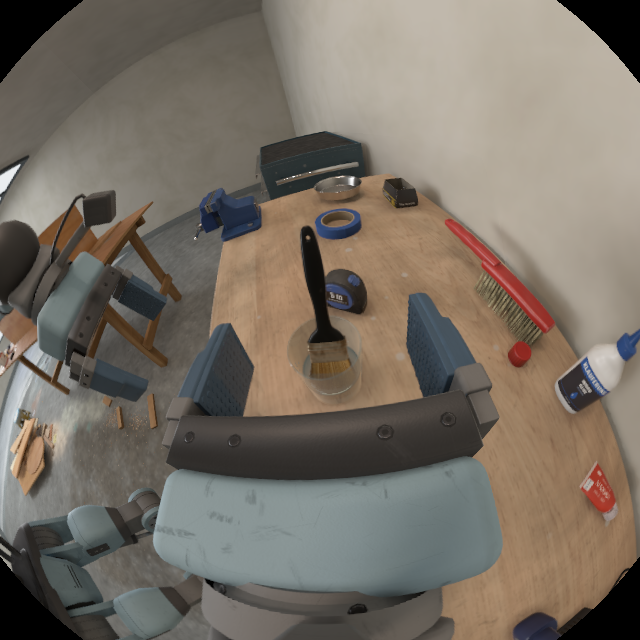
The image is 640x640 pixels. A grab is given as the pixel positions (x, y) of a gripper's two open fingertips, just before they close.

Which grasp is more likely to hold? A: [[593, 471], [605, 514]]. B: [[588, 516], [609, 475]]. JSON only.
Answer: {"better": "B", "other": "finger_hits_object"}

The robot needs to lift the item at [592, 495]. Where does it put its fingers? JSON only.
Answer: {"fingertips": [[590, 513], [609, 480]]}

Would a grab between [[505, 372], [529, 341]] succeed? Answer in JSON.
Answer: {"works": false, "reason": "blocked"}

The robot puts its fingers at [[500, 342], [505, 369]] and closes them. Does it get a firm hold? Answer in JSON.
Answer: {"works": false, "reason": "slips"}

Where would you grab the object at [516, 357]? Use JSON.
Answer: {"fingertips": [[506, 344], [529, 369]]}

